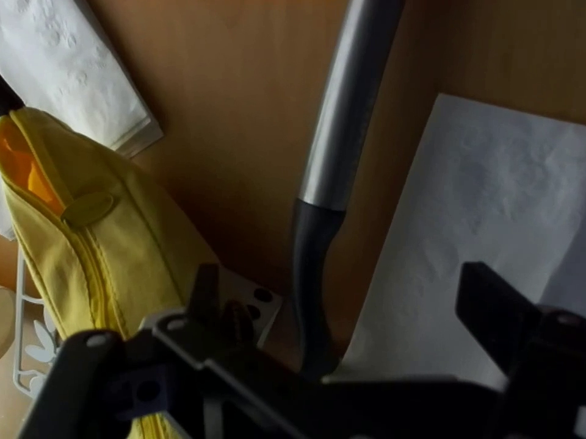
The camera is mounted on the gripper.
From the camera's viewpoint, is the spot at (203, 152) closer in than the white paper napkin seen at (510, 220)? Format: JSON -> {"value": false}
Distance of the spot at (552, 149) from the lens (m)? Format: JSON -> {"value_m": 0.192}
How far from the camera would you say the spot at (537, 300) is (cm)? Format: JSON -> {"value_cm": 20.4}
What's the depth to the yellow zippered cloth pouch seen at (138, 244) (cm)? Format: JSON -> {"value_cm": 20.3}
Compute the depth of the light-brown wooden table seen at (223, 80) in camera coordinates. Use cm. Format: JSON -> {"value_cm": 22.7}
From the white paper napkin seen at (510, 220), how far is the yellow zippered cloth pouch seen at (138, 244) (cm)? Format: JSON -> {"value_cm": 16.6}
